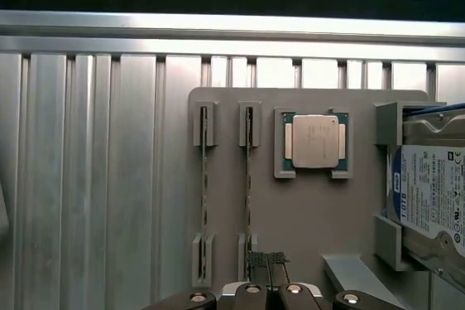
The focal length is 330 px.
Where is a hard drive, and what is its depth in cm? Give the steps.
Position in the image: (453, 169)
Endpoints: (451, 107), (451, 283)
Size in the image = 283 − 107 = 176 px
Real size ≈ 10.1 cm
Depth = focal length × real size / size in the image = 330 × 10.1 / 176 = 18.9 cm
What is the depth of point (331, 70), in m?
0.29
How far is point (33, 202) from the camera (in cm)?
28.4
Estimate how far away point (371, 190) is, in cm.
27.7
